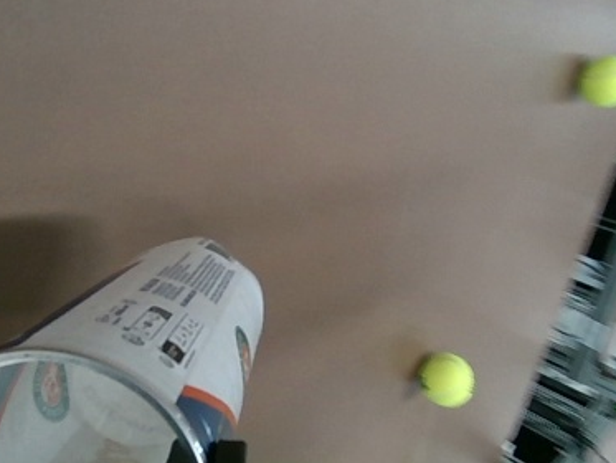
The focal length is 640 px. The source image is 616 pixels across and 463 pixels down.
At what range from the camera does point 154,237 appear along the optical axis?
399 mm

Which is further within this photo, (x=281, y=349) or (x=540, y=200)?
(x=540, y=200)

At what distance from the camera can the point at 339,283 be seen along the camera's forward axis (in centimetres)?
60.2

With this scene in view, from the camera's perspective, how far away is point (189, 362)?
173 mm

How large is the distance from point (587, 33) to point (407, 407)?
1.782 feet

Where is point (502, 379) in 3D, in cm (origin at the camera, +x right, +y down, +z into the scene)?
(35.5, 27.2, 119.8)

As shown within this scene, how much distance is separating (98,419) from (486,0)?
55.2 cm

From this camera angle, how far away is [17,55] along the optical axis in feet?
0.958

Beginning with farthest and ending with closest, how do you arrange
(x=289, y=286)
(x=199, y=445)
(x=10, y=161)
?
(x=289, y=286), (x=10, y=161), (x=199, y=445)

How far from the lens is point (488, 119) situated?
0.731 meters

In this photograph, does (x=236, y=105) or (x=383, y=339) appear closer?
(x=236, y=105)

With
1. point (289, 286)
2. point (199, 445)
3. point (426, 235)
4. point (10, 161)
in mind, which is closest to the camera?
point (199, 445)

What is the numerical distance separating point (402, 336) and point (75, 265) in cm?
48.2

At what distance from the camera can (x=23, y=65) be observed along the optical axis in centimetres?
29.6

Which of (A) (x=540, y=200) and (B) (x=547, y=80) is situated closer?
(B) (x=547, y=80)

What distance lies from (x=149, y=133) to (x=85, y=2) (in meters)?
0.082

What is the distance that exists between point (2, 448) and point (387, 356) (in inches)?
23.45

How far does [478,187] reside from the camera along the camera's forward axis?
780mm

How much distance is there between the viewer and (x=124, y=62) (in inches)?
13.37

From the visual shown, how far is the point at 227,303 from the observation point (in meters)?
0.235

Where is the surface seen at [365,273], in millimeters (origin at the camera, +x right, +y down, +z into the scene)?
(56, 42, 637)

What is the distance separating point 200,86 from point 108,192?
8.7 cm

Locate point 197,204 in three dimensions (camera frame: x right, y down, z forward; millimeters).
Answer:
(-73, -18, 419)
